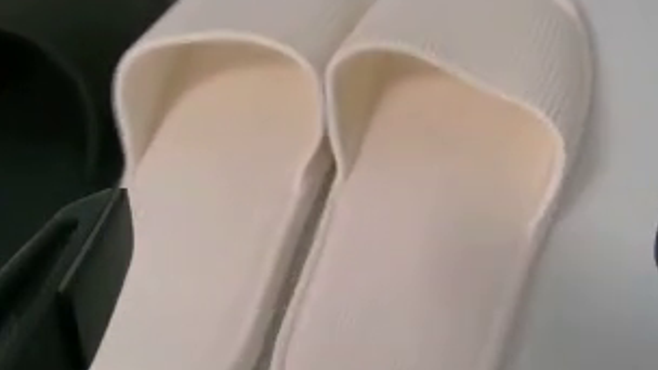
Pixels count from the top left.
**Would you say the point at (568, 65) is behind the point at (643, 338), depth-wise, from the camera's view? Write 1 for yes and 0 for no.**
1

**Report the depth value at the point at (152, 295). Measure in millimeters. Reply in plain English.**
Looks like 293 mm.

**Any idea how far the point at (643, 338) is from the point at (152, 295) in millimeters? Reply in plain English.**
About 197 mm apart.

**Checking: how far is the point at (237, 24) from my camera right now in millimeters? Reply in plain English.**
Maybe 306 mm.

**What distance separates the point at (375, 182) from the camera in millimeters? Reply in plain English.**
313 mm, roughly.

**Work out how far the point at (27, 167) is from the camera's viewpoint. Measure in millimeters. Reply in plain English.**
Around 325 mm.

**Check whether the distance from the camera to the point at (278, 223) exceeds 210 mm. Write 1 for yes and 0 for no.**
1

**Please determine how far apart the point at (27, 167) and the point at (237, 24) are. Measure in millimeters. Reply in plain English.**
Somewhere around 116 mm.

